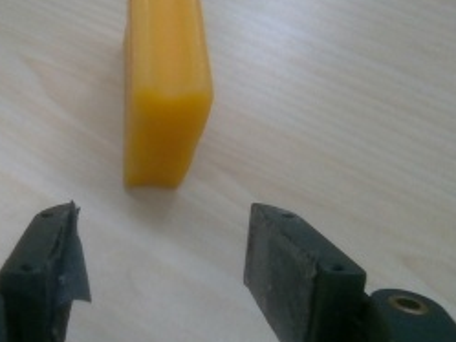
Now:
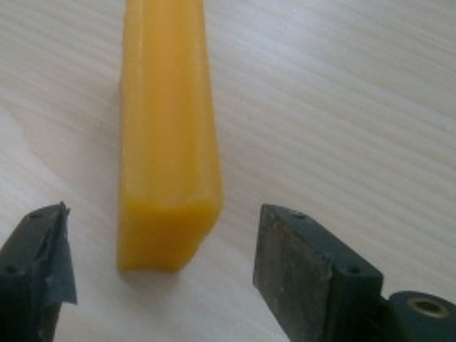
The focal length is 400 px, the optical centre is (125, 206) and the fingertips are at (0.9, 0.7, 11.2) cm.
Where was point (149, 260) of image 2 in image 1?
[152, 171]
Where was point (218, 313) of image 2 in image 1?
[215, 224]
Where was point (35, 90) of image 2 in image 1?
[50, 48]
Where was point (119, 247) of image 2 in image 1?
[126, 163]
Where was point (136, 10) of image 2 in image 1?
out of view
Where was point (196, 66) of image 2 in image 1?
out of view
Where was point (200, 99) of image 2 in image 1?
[196, 21]
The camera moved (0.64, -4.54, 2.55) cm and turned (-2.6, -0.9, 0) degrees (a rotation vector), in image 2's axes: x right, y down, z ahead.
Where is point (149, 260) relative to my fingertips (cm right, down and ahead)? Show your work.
Same point in image 1: (152, 171)
Lens distortion: small
Corrected for the turn = (152, 171) rotated by (2.6, 0.9, 0) degrees = (158, 153)
Disparity in y = 153 - 260 = -107 px
Pixels from centre = 153 - 206 = -53 px
Depth = (focal length × move down - pixels from centre × move ahead) / disparity = (400 × (-4.54) - (-53) × 2.55) / (-107) = (-1816 - (-135.15)) / (-107) = -1680.85 / (-107) = 15.7 cm
Right of the camera = (x - centre x) × depth / focal length = (149 - 125) × 15.7 / 400 = 0.9 cm
Down from the camera = (y - centre y) × depth / focal length = (260 - 206) × 15.7 / 400 = 2.1 cm
Offset = (right, down, depth) - fingertips = (0.9, 2.1, 15.7) - (0.9, 0.7, 11.2) = (0.0, 1.4, 4.5) cm
If I closed now, would that point be between the fingertips? no
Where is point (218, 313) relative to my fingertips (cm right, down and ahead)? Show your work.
Same point in image 1: (215, 224)
Lens distortion: small
Corrected for the turn = (215, 224) rotated by (2.6, 0.9, 0) degrees = (222, 206)
Disparity in y = 206 - 313 = -107 px
Pixels from centre = 206 - 206 = 0 px
Depth = (focal length × move down - pixels from centre × move ahead) / disparity = (400 × (-4.54) - 0 × 2.55) / (-107) = (-1816 - 0) / (-107) = -1816 / (-107) = 17.0 cm
Right of the camera = (x - centre x) × depth / focal length = (218 - 125) × 17.0 / 400 = 4.0 cm
Down from the camera = (y - centre y) × depth / focal length = (313 - 206) × 17.0 / 400 = 4.5 cm
Offset = (right, down, depth) - fingertips = (4.0, 4.5, 17.0) - (0.9, 0.7, 11.2) = (3.1, 3.8, 5.8) cm
If I closed now, would that point be between the fingertips? no
